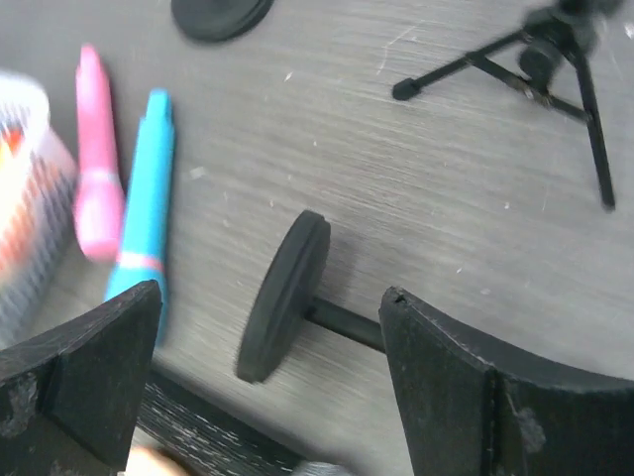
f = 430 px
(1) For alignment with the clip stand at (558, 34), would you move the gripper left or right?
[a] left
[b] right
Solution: b
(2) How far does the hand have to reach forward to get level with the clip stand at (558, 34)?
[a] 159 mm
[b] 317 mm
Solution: a
